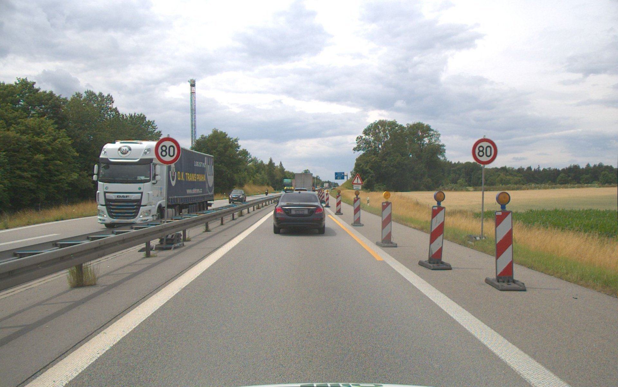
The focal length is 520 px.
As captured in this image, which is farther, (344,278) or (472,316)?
(344,278)

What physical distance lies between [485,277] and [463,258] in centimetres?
297

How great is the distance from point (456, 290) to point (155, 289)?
4.66m

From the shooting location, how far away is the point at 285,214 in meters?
16.8

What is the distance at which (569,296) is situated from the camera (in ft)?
24.8

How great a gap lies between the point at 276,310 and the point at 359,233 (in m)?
12.0

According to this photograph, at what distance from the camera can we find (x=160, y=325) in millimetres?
6002

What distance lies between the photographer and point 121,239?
9.82m

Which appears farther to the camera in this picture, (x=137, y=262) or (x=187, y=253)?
(x=187, y=253)

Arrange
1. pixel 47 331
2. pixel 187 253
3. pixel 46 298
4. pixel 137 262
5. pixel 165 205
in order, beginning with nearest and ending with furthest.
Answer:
pixel 47 331
pixel 46 298
pixel 137 262
pixel 187 253
pixel 165 205

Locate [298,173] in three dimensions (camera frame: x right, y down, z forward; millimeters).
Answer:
(-2229, -2384, 75063)

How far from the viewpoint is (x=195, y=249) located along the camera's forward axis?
46.1 feet

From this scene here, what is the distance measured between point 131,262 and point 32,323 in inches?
232

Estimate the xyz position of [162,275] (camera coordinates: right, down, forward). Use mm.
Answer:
(-2756, 1476, 9415)

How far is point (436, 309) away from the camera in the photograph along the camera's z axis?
265 inches

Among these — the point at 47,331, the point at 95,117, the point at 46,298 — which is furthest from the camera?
the point at 95,117

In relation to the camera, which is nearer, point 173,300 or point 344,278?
point 173,300

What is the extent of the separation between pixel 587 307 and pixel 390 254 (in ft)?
19.6

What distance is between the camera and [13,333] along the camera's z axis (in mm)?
5935

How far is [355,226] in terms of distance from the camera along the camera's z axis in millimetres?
21724

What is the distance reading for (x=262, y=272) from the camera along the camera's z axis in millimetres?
9568

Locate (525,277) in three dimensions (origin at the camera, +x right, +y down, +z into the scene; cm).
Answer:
(376, 148, 927)

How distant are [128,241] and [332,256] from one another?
4.55m
